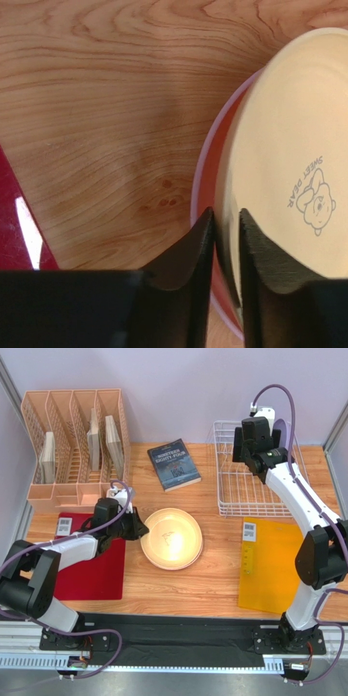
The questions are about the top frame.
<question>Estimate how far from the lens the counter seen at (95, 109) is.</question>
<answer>Roughly 176 millimetres.</answer>
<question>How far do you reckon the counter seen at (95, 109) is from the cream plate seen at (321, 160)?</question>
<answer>Roughly 136 millimetres.</answer>
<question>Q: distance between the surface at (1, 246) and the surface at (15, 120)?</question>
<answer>Roughly 60 millimetres.</answer>
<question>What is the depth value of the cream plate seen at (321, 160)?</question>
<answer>Roughly 186 millimetres.</answer>
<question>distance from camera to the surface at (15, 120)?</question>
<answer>Roughly 165 millimetres.</answer>
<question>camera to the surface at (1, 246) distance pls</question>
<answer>Roughly 162 millimetres.</answer>
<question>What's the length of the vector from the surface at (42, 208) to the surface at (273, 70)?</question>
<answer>Roughly 135 millimetres.</answer>
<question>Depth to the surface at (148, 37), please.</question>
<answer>Roughly 184 millimetres.</answer>
